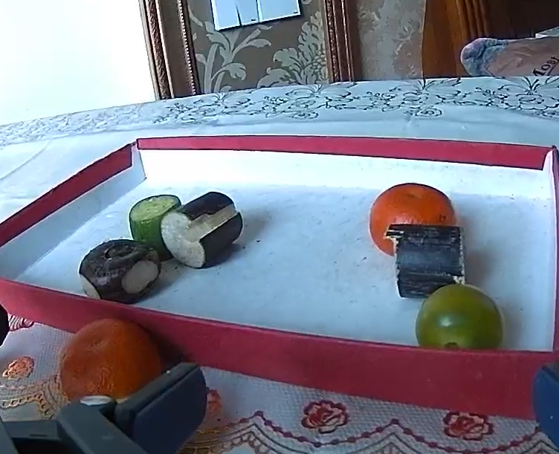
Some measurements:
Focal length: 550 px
Q: Tell me the distance between the spot at <261, 165> and the green citrus at <459, 317>.
A: 23.1 cm
Q: Please tell me the depth of the green citrus at <459, 317> as seen from the camera.
A: 19.1 cm
Q: Which one is closer up, the spot at <261, 165> or the red tray at <312, 351>?
A: the red tray at <312, 351>
Q: How far would I have to move to get from the red tray at <312, 351> to the spot at <289, 432> in a straight line?
A: 3.2 cm
Q: depth from camera for the spot at <289, 432>
A: 19.4 cm
Q: Give the depth of the spot at <515, 148> relative to the camera.
A: 31.2 cm
Q: Estimate how far from the lens the spot at <402, 337> is.
A: 22.7 cm
